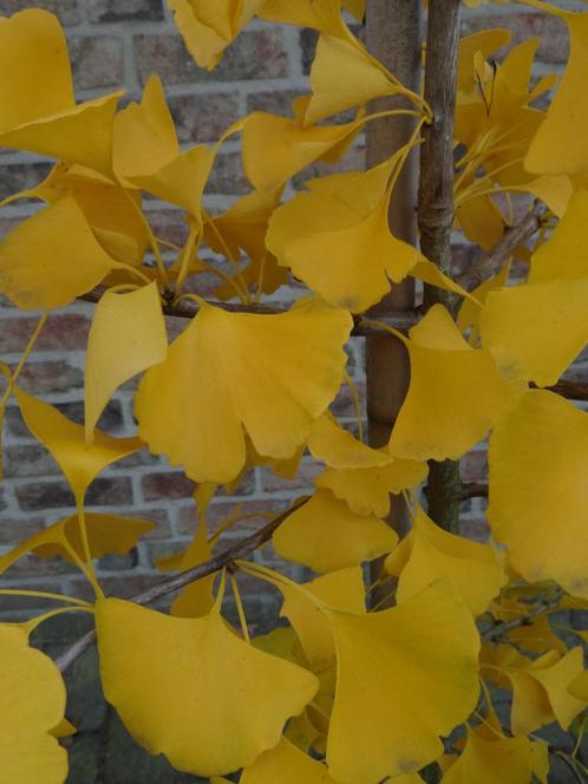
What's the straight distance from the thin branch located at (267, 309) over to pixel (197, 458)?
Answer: roughly 11.0 cm
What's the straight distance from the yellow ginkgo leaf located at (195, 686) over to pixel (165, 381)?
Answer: roughly 11.0 cm
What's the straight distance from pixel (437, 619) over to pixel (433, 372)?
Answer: roughly 9.3 cm
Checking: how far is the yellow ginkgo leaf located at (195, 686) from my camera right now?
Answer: Somewhere near 45.4 cm.
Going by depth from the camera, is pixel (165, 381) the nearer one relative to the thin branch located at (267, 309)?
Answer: yes
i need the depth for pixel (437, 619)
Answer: 45.3 cm.
